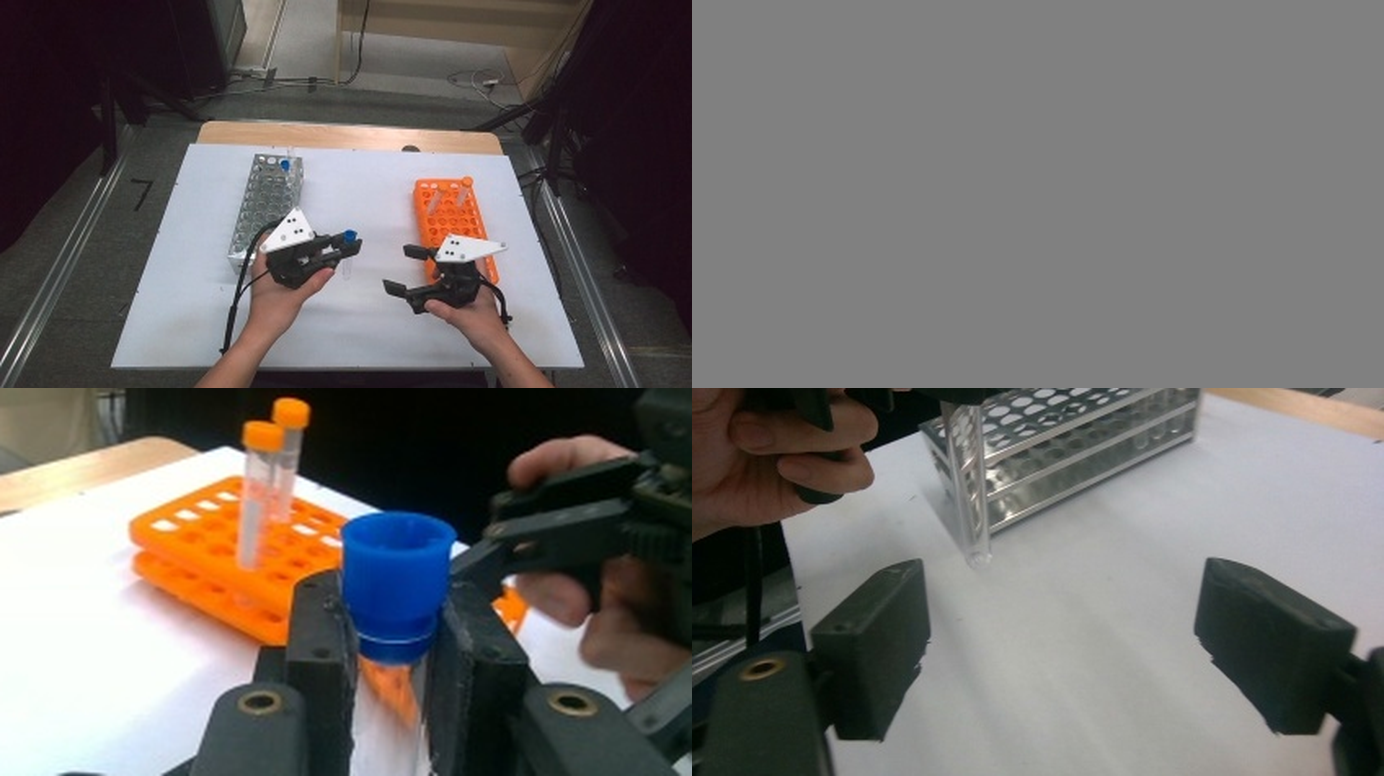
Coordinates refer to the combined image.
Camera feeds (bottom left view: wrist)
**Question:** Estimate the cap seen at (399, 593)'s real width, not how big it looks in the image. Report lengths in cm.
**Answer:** 1.9 centimetres

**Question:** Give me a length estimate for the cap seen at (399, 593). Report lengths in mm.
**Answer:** 29 millimetres

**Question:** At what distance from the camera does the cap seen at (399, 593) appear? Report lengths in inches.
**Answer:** 3.7 inches

